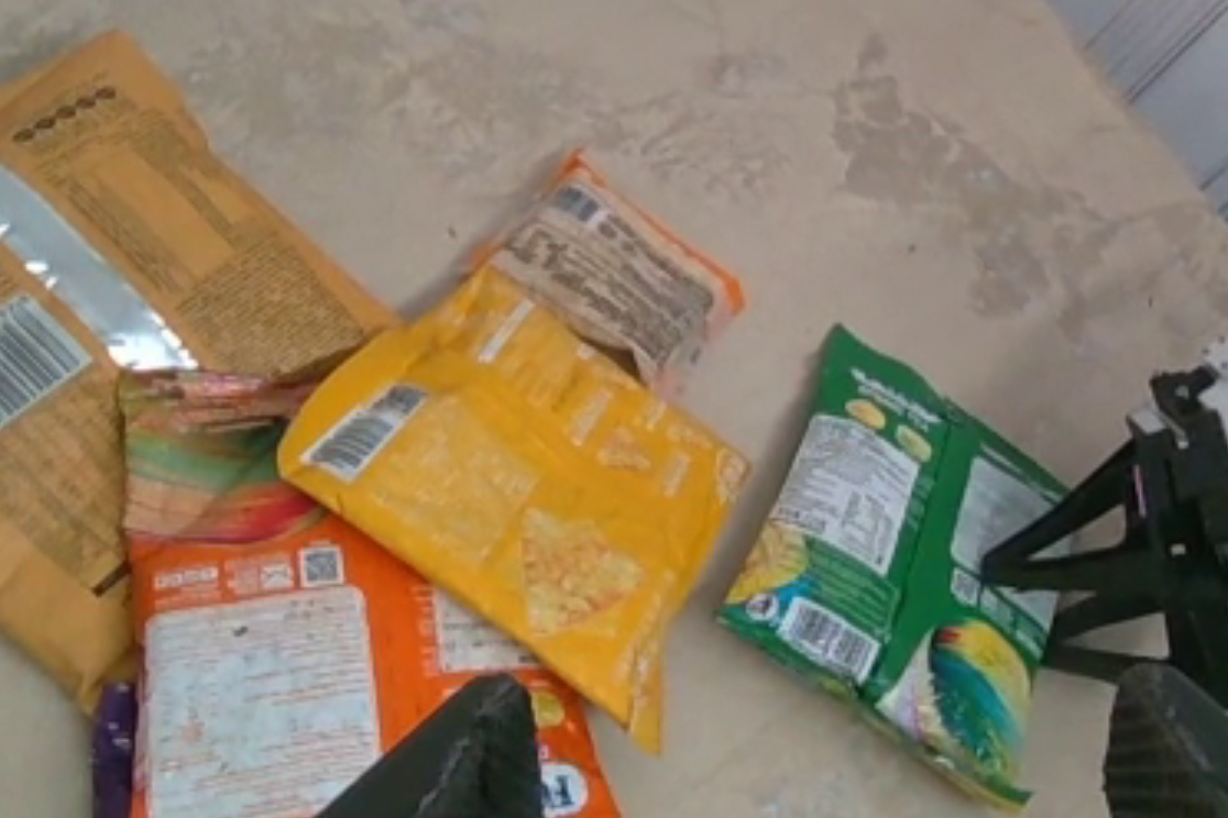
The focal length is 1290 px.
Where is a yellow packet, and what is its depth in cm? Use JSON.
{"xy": [559, 496], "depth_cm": 42.5}
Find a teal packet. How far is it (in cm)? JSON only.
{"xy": [859, 592], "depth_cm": 46.8}
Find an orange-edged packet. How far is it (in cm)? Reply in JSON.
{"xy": [302, 651], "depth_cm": 36.0}
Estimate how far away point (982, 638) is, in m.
0.485
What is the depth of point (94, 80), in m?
0.419
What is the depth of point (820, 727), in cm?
46.5
